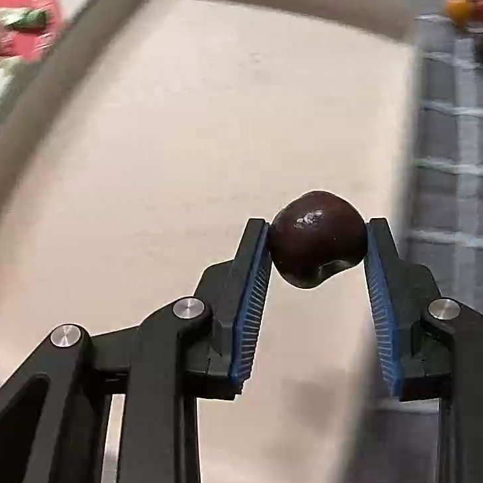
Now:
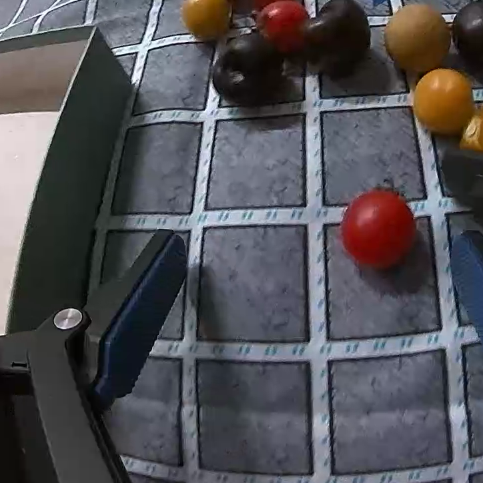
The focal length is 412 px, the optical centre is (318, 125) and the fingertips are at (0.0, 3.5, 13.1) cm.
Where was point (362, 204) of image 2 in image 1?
out of view
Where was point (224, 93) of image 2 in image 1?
[481, 57]
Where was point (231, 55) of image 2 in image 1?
out of view
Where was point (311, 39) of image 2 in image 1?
out of view
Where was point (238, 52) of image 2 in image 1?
out of view
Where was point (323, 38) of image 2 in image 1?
out of view
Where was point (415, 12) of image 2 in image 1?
out of view
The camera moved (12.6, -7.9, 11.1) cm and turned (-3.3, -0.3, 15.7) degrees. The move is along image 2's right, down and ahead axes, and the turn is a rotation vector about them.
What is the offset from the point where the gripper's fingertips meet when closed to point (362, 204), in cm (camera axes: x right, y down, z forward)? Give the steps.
In image 1: out of view, so can't triangulate
Depth ≈ 11.4 cm
Right of the camera = (x - centre x) × depth / focal length = (362 - 318) × 11.4 / 412 = 1.2 cm
Down from the camera = (y - centre y) × depth / focal length = (204 - 125) × 11.4 / 412 = 2.2 cm
Offset = (right, down, depth) - fingertips = (1.2, 2.2, 11.4) - (0.0, 3.5, 13.1) = (1.2, -1.3, -1.7) cm
Would closing now pinch that exact spot? maybe
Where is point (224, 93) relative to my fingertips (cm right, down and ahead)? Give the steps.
In image 1: (481, 57)
Lens distortion: too large to triangulate
Depth ≈ 14.5 cm
Right of the camera = (x - centre x) × depth / focal length = (224 - 318) × 14.5 / 412 = -3.3 cm
Down from the camera = (y - centre y) × depth / focal length = (93 - 125) × 14.5 / 412 = -1.1 cm
Offset = (right, down, depth) - fingertips = (-3.3, -1.1, 14.5) - (0.0, 3.5, 13.1) = (-3.3, -4.6, 1.4) cm
Would closing now pinch that exact spot? no
